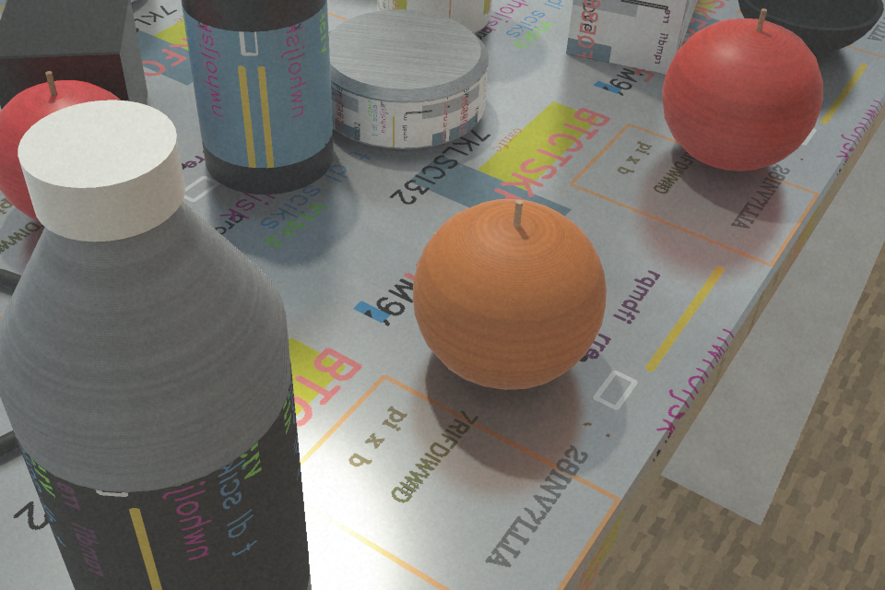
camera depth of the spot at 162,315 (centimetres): 20.9
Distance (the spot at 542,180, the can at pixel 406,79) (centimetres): 8.0
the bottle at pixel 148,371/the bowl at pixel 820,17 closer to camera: bottle
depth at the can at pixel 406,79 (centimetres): 47.9
